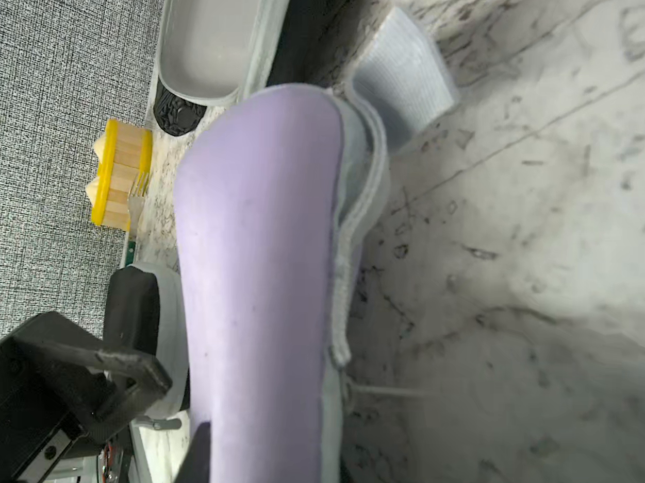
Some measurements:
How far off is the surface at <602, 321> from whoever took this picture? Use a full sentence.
The depth of the surface at <602, 321> is 0.073 meters.
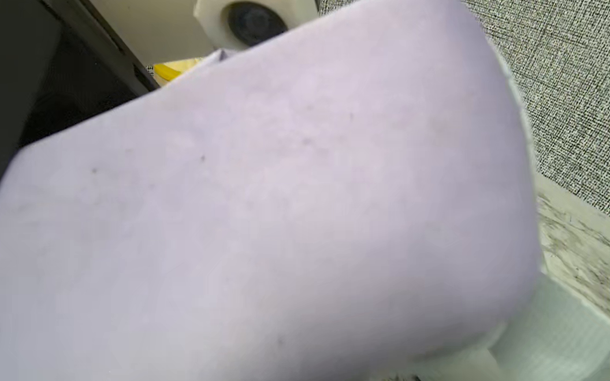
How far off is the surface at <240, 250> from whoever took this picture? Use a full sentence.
The depth of the surface at <240, 250> is 0.073 meters.
